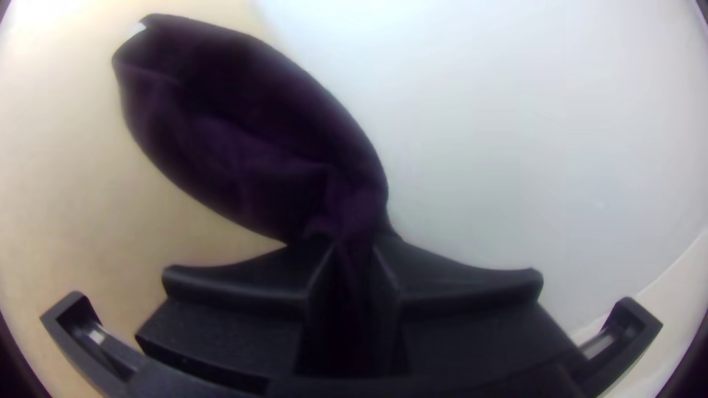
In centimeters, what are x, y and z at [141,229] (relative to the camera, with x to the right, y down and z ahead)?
(-17.2, 4.9, 14.6)

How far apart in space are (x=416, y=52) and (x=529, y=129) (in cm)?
26.0

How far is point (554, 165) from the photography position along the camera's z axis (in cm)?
38.2

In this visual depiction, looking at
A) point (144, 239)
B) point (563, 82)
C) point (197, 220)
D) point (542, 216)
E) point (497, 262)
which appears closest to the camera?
point (144, 239)

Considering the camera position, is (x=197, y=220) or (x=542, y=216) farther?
(x=542, y=216)

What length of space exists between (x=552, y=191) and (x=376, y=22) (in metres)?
0.496

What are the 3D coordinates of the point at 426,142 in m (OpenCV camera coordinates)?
(0.139, -0.051, 0.474)

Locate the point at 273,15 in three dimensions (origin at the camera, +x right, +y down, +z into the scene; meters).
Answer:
(-0.206, -0.392, 0.539)

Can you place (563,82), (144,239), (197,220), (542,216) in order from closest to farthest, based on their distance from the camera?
1. (144,239)
2. (197,220)
3. (563,82)
4. (542,216)

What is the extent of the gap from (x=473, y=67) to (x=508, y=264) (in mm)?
422

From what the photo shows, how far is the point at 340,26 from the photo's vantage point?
19.01 inches

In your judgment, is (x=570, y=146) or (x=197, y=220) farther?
(x=570, y=146)

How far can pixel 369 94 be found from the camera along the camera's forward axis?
49.6 centimetres

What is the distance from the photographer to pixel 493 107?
408 mm

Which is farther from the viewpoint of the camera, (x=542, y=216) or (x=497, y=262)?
(x=497, y=262)

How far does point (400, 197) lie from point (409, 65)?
268 mm

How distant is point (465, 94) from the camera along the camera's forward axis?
42.2cm

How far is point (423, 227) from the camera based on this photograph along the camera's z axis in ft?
1.696

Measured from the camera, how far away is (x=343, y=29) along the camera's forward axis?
0.482m

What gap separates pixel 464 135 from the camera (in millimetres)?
442

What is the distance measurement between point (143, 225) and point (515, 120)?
0.548 m

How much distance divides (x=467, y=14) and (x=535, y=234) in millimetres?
465

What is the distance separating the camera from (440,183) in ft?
1.582
